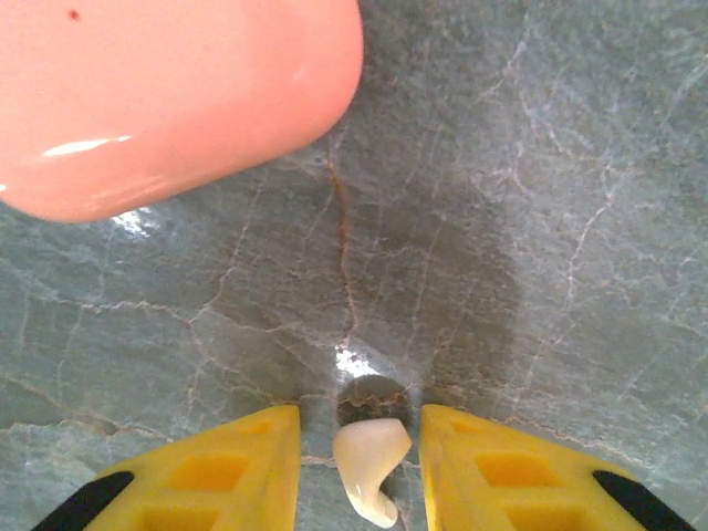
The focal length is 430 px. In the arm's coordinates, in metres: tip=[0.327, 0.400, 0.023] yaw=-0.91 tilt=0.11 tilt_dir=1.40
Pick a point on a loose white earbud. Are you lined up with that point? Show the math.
Loose white earbud: pixel (371, 458)
Where the gripper would land: (360, 424)
Offset right in the image ~ 0.003 m
Offset up in the image ~ -0.005 m
Image right, in the arm's axes = (cos(yaw), sin(yaw)) = (cos(-0.91), sin(-0.91)) = (0.614, -0.790)
Image up, in the arm's axes = (-sin(yaw), cos(yaw)) = (0.790, 0.614)
Move = offset right * image right + offset up * image up = 0.003 * (0.614, -0.790) + (-0.005) * (0.790, 0.614) = (-0.002, -0.005) m
New position = tip + move = (0.327, 0.400) + (-0.002, -0.005) = (0.325, 0.395) m
Distance to move = sqrt((-0.002)**2 + (-0.005)**2) = 0.005 m
Lined up (within 0.02 m)? 0.005 < 0.02, so yes
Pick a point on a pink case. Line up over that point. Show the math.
Pink case: pixel (167, 100)
Where the gripper would land: (360, 424)
Offset right in the image ~ -0.022 m
Offset up in the image ~ 0.066 m
Image right, in the arm's axes = (cos(yaw), sin(yaw)) = (cos(-0.91), sin(-0.91)) = (0.614, -0.790)
Image up, in the arm's axes = (-sin(yaw), cos(yaw)) = (0.790, 0.614)
Move = offset right * image right + offset up * image up = -0.022 * (0.614, -0.790) + 0.066 * (0.790, 0.614) = (0.039, 0.058) m
New position = tip + move = (0.327, 0.400) + (0.039, 0.058) = (0.366, 0.458) m
Distance to move = sqrt(0.039**2 + 0.058**2) = 0.070 m
Lined up to begin with (within 0.02 m)? 0.070 >= 0.02, so no
